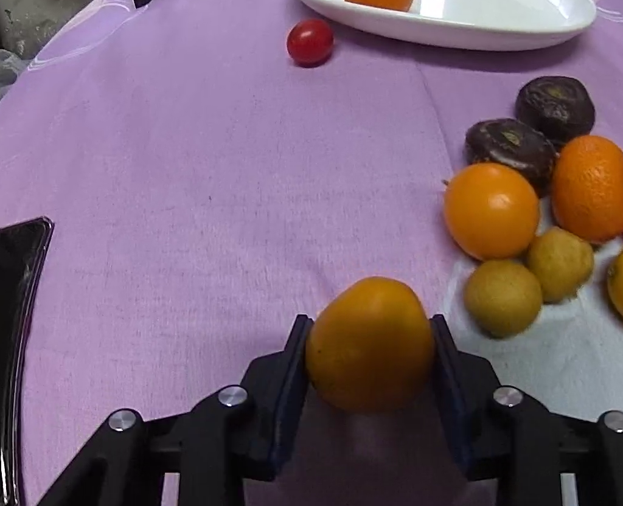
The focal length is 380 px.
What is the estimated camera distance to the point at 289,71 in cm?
20.8

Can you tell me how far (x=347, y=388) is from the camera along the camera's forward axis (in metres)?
0.095

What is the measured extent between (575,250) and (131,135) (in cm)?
23.2

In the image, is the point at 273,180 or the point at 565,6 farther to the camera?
the point at 565,6

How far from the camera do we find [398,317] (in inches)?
3.71

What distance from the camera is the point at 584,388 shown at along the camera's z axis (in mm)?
101

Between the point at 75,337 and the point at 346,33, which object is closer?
the point at 75,337

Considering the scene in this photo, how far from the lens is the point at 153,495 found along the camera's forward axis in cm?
6.6

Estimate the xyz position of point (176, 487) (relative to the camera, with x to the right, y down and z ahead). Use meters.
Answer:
(-0.051, 0.083, 0.108)

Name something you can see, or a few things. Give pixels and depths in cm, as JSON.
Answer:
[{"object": "lone red tomato", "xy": [309, 42], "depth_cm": 19.7}, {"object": "orange", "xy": [370, 343], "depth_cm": 9.2}, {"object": "white oval plate", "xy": [527, 11], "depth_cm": 22.0}]

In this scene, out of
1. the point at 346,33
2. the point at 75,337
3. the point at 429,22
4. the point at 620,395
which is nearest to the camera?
the point at 620,395

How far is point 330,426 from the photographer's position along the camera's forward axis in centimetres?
11.3

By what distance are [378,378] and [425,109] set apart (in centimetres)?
14.3

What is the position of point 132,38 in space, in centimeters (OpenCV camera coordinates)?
(-17.3, -18.9, 27.4)

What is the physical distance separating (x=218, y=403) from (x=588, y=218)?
0.135m

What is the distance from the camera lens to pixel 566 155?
0.113 metres

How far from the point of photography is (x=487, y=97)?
17.6cm

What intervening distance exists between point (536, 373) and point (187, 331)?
129 mm
